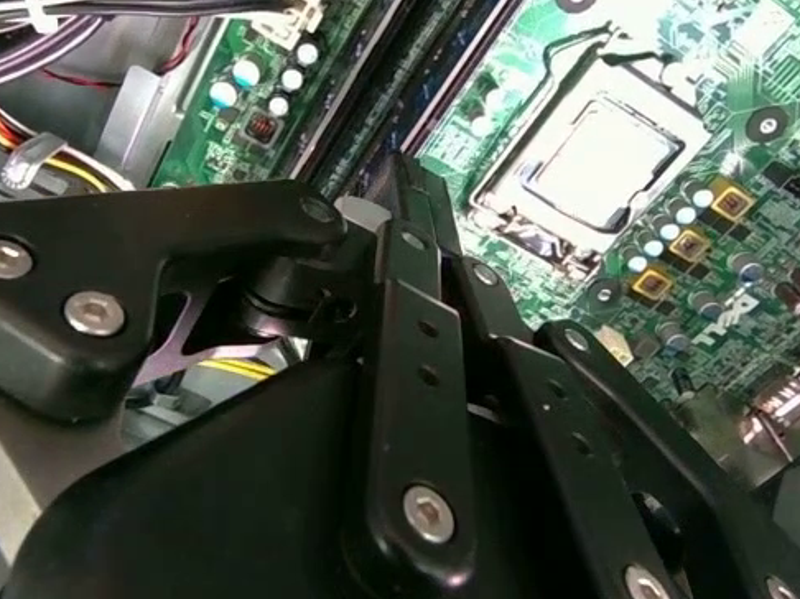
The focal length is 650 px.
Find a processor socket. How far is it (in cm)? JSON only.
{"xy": [596, 152], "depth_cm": 20.1}
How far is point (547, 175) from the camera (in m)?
0.21
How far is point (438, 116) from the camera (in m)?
0.20
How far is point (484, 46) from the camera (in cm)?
18.4
